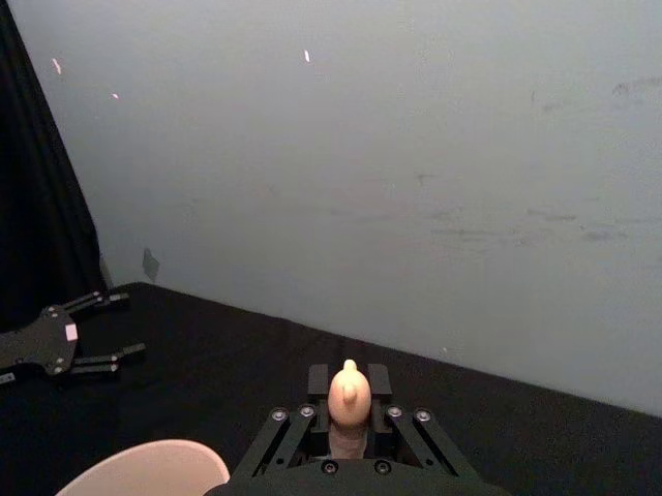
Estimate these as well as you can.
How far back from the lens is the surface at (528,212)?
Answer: 375 mm
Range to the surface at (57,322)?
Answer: 373 mm
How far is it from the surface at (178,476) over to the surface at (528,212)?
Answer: 369 mm
